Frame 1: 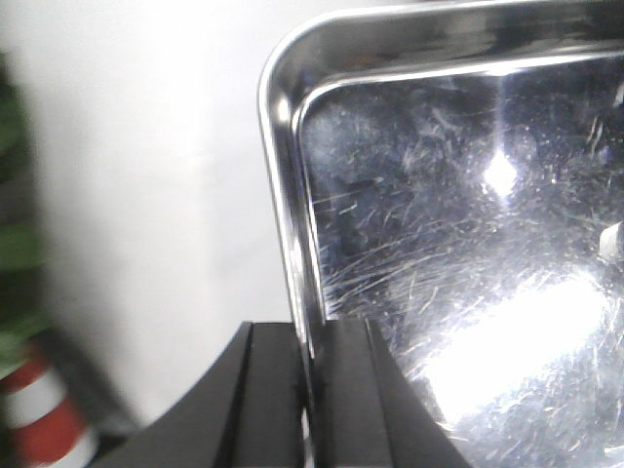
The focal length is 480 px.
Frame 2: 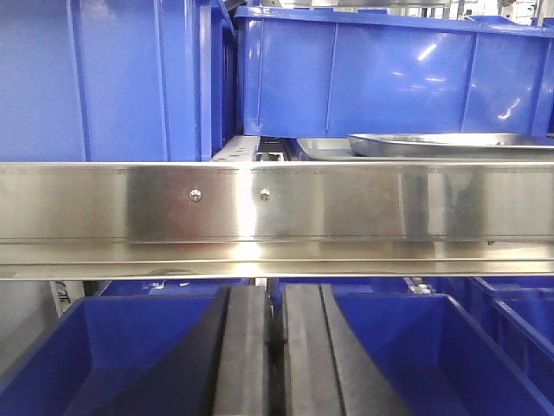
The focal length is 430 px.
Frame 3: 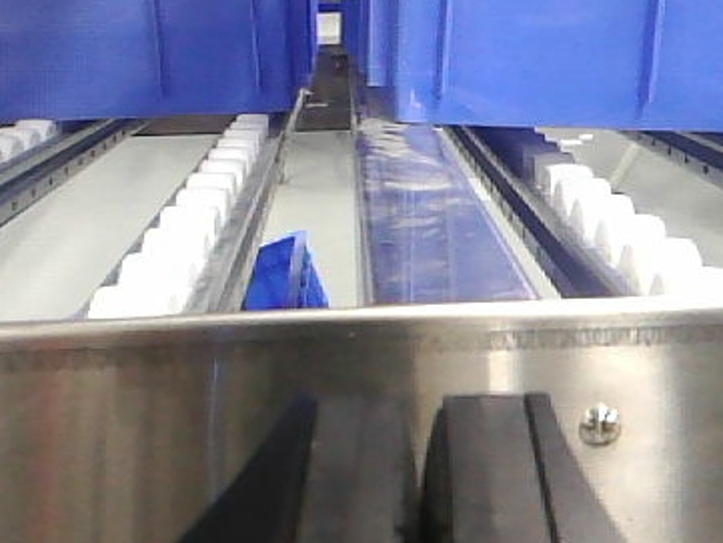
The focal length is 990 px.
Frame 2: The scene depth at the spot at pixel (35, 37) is 35.0cm.
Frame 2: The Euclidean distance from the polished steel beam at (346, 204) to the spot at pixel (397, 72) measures 32.3cm.
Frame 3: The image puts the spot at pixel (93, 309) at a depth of 30.2cm.
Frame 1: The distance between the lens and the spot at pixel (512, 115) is 16.4cm.
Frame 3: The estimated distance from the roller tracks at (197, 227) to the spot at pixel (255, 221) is 4.9cm.
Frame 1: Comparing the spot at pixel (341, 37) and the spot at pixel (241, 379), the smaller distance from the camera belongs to the spot at pixel (241, 379).
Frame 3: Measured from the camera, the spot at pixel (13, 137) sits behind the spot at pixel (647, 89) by 15.8cm.
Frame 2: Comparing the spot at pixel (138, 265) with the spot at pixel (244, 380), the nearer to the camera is the spot at pixel (244, 380).
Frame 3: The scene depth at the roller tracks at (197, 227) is 41.1cm.
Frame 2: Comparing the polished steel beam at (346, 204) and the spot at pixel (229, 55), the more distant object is the spot at pixel (229, 55).
